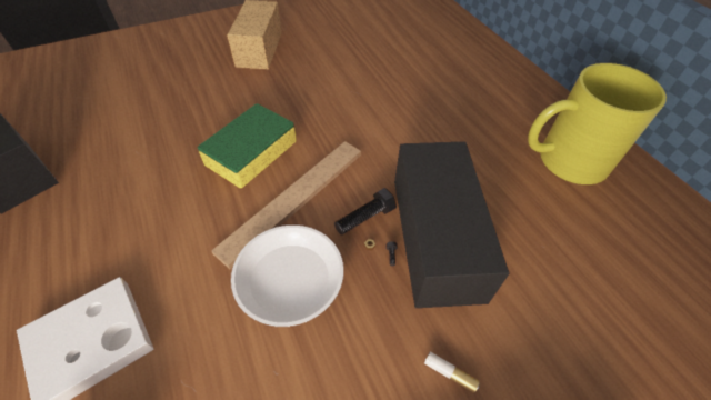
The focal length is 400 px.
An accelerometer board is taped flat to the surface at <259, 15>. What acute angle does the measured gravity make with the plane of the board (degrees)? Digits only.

90

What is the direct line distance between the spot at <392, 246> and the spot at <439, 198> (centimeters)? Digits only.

7

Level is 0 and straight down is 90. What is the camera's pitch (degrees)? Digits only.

52

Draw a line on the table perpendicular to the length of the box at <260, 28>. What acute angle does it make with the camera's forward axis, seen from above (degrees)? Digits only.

85

